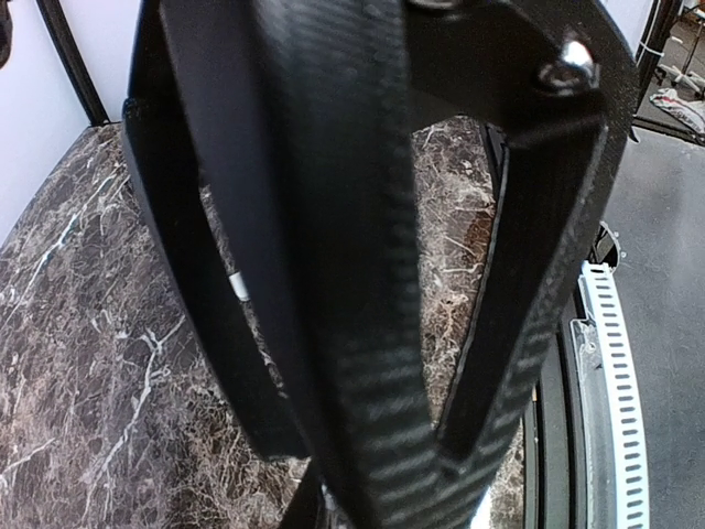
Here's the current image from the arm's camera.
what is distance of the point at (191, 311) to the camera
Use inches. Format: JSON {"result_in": 2.6}
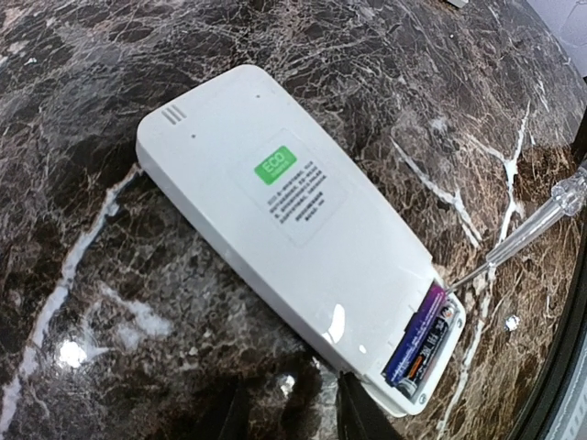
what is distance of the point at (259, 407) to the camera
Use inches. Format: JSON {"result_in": 3.8}
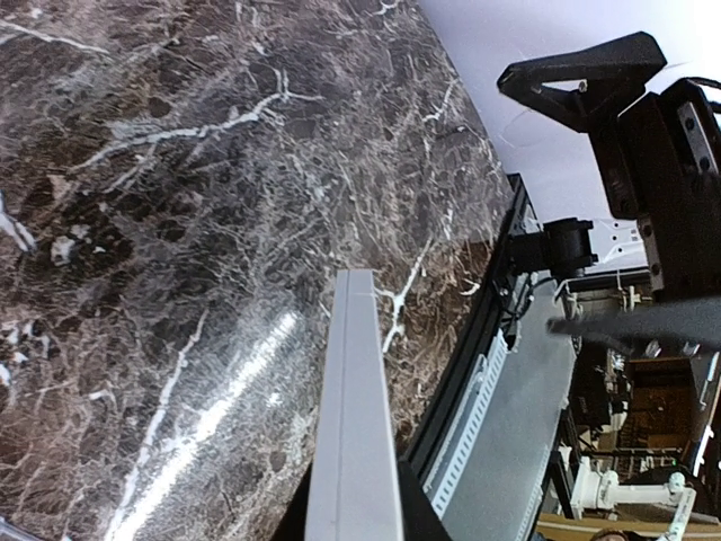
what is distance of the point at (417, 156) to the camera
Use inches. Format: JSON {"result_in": 17.1}
